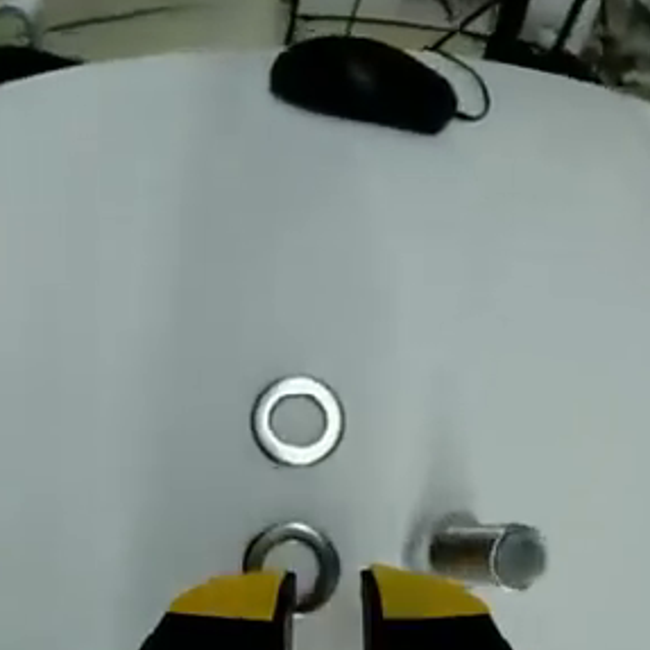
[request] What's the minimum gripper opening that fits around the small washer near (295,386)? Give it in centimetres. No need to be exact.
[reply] The width across the small washer near (295,386) works out to 4cm.
